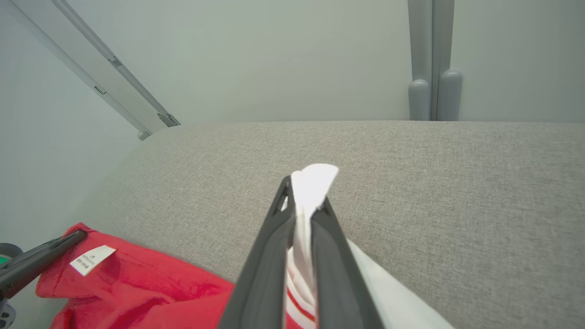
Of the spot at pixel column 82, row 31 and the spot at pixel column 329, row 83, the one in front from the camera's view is the spot at pixel column 329, row 83.
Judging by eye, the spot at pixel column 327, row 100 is 0.561 m from the camera.
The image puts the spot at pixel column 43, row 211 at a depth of 0.616 m.
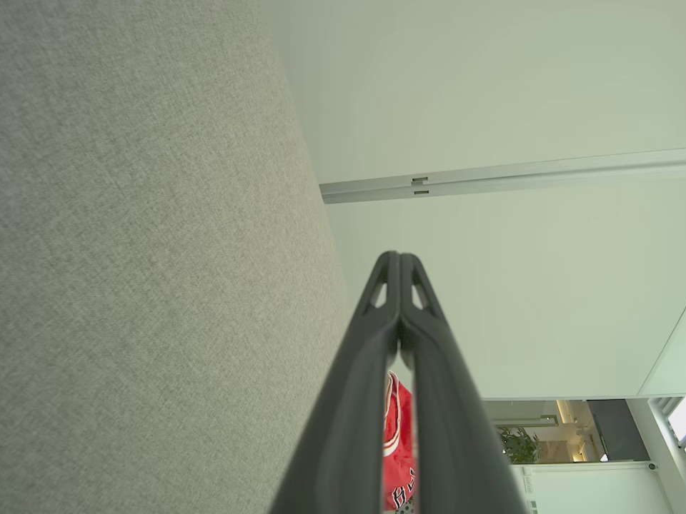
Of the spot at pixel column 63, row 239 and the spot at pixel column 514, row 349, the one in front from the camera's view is the spot at pixel column 63, row 239.
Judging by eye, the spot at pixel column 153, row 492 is 0.193 m from the camera.
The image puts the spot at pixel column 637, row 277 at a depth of 0.816 m.
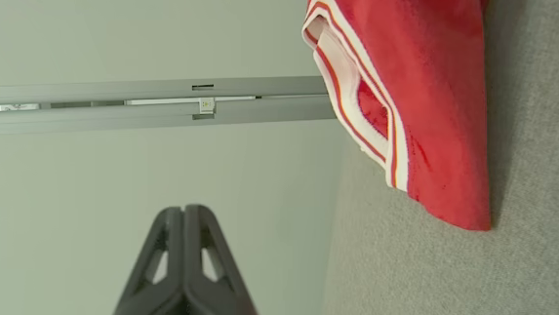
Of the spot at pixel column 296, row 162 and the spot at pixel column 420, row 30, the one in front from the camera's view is the spot at pixel column 420, row 30.
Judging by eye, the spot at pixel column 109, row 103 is 0.714 m from the camera.
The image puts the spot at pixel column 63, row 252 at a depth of 0.778 m.
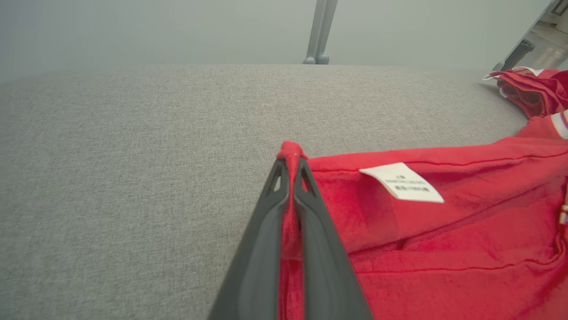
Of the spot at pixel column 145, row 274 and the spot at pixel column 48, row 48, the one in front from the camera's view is the spot at pixel column 145, row 274.
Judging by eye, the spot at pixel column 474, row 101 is 0.320 m from the camera.
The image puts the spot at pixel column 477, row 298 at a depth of 0.138 m.
